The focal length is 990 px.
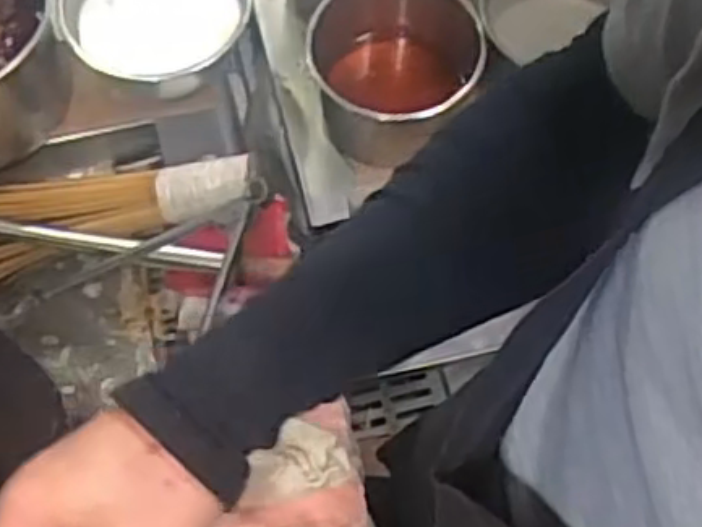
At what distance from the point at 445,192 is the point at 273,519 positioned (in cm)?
36.0

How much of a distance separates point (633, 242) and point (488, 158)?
12.4 centimetres

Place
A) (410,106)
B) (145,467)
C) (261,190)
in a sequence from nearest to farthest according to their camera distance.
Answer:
1. (145,467)
2. (261,190)
3. (410,106)

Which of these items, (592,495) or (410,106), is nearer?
(592,495)

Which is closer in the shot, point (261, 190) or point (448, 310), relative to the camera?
point (448, 310)

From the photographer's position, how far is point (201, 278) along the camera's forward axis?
830 mm

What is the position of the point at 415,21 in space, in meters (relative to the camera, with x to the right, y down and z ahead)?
(0.059, -0.220, 0.923)

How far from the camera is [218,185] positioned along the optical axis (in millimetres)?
832

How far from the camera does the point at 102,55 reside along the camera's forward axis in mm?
859

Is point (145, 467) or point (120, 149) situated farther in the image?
point (120, 149)

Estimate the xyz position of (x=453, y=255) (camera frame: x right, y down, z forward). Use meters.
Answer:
(0.046, -0.004, 0.453)

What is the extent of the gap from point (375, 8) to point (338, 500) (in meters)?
0.459

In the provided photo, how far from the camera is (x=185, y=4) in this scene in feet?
2.968

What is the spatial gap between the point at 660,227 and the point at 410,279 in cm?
13.5

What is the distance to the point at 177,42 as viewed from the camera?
87.4 centimetres

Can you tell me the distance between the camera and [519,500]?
0.419 metres

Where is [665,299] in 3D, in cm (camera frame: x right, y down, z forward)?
(10.5, 1.2, 33.5)

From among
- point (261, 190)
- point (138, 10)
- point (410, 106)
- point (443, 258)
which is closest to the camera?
point (443, 258)

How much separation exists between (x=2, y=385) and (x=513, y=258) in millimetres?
427

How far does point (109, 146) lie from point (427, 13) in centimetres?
32.2

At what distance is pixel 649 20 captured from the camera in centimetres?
40.5

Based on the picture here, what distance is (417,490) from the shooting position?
4.477 ft

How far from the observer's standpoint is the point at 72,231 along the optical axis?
2.804ft
